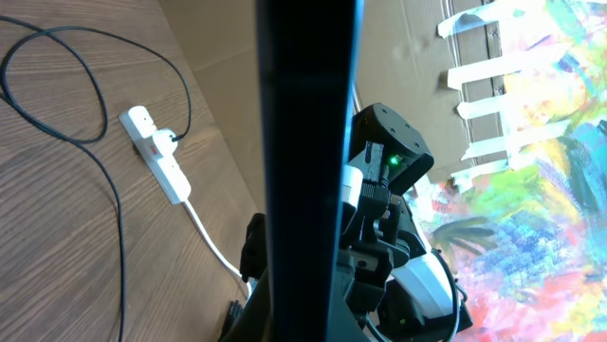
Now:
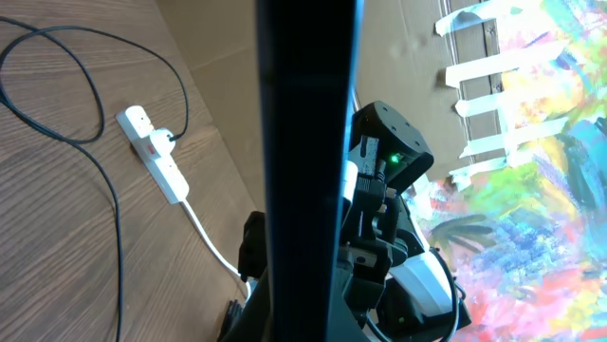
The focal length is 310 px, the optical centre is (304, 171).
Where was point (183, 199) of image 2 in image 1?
[185, 199]
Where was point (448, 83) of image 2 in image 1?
[450, 85]
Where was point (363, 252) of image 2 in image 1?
[364, 256]
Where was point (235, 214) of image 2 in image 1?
[237, 215]
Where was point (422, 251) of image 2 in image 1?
[424, 252]
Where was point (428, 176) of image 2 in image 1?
[429, 178]
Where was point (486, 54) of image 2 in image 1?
[488, 56]
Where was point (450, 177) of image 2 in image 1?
[452, 179]
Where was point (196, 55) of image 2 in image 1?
[199, 56]
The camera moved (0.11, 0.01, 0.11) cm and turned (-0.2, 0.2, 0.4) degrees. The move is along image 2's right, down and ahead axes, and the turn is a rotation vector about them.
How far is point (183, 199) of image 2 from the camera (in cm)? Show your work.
Match in image 1: (185, 199)
Lens distortion: small
Without the rotation = (185, 199) rotated by (0.2, -0.2, -0.4) degrees = (184, 199)
Shift in x = 184 - 183 = 1 px, too small to triangulate
Depth by eye ≈ 64.5 cm
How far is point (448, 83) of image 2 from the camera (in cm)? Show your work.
Match in image 1: (450, 85)
Lens distortion: small
Without the rotation = (450, 85) rotated by (0.2, -0.2, -0.4) degrees = (448, 83)
Shift in x = 448 - 448 = 0 px, too small to triangulate
Depth by eye ≈ 91.0 cm
